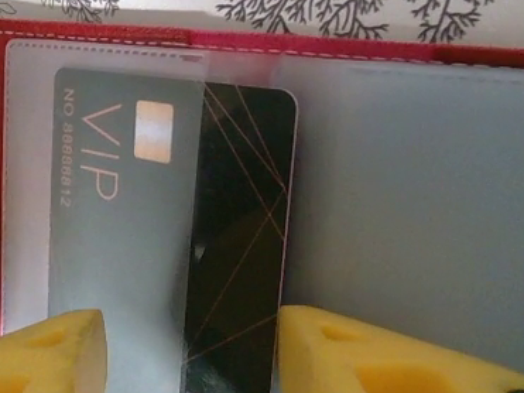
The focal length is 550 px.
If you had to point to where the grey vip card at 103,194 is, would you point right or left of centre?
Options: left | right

left

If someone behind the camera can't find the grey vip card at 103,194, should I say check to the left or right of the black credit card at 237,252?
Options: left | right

left

